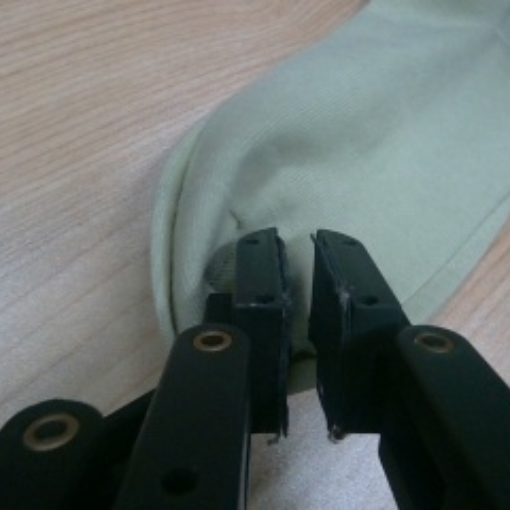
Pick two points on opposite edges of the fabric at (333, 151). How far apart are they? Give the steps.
Physical span ≈ 6.9 cm
Edges: (264, 77), (457, 284)
Apparent span = sqrt((457 - 264)^2 + (284 - 77)^2) = 283 px
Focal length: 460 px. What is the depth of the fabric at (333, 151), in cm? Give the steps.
Depth = focal length * physical span / apparent span = 460 * 6.9 / 283 = 11.2 cm
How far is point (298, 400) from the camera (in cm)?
9.7
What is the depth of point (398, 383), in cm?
6.9
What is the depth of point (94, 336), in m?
0.103
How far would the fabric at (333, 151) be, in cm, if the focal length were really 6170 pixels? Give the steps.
Depth = focal length * physical span / apparent span = 6170 * 6.9 / 283 = 150.4 cm
